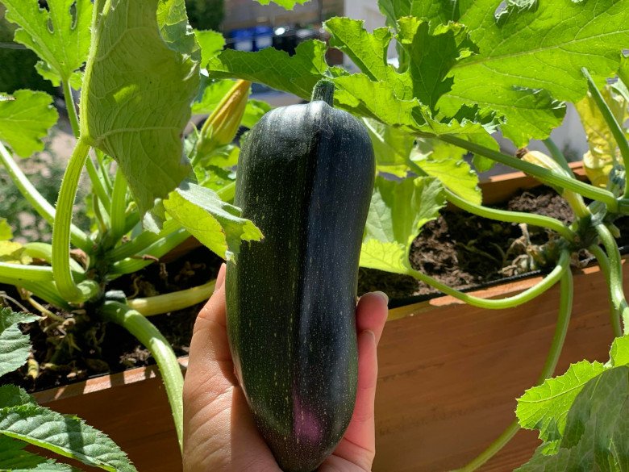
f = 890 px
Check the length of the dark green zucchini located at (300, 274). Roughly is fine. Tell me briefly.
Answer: About 20 cm, I think.
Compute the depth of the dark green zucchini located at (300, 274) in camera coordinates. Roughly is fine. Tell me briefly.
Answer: Roughly 46 cm from the viewpoint.
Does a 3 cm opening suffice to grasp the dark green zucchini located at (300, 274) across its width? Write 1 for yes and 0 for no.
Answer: 0
